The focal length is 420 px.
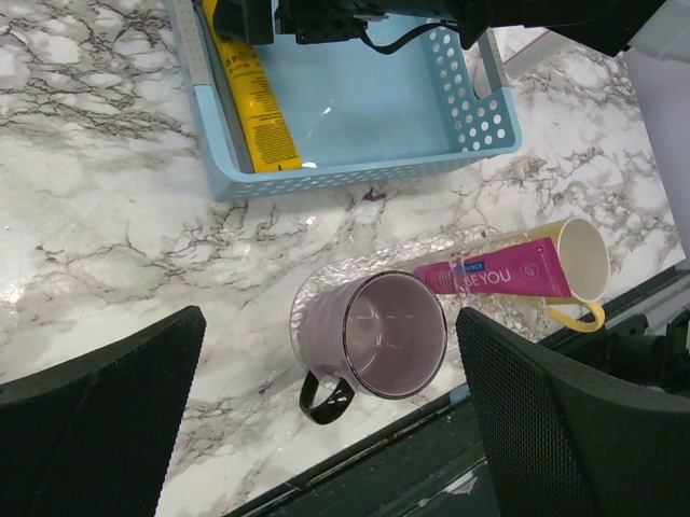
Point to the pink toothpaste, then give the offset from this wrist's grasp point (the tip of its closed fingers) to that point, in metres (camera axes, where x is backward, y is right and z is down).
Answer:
[501, 275], offset (-0.174, 0.124, -0.010)

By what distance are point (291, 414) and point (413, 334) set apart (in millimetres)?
118

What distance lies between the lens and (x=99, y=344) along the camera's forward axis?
286 millimetres

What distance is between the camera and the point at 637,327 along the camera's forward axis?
59.1cm

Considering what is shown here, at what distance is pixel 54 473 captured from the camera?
0.246 feet

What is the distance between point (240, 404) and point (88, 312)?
12.7cm

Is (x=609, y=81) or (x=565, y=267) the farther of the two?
(x=609, y=81)

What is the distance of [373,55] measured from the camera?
1.437 feet

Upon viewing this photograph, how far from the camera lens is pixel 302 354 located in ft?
1.136

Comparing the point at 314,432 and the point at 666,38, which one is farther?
the point at 314,432

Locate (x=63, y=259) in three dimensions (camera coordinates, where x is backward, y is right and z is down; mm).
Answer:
(-283, -193, -3)

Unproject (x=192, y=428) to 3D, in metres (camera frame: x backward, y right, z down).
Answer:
(-0.307, -0.114, 0.120)

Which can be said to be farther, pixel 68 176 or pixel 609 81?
pixel 609 81

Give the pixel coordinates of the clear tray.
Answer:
(356,269)

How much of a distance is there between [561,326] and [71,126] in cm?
54.3

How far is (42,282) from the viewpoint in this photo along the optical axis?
0.904 feet

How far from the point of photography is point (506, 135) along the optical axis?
16.08 inches

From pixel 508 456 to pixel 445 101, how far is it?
0.427 metres

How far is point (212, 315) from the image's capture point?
0.325 metres
